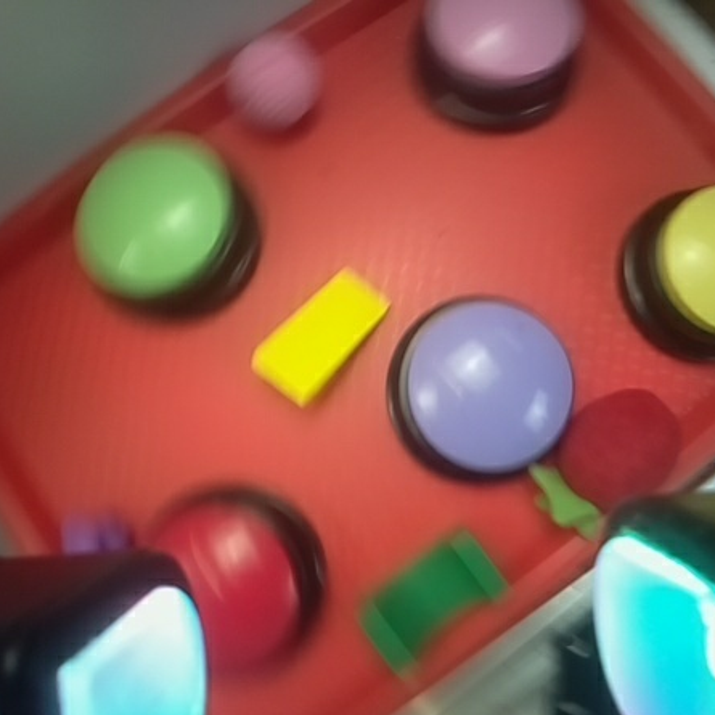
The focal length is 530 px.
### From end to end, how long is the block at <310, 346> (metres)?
Best guess, 0.067 metres.

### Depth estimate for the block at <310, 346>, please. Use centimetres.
Depth: 24.9 centimetres.

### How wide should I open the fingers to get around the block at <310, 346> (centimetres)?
I'd say 3.3 centimetres.

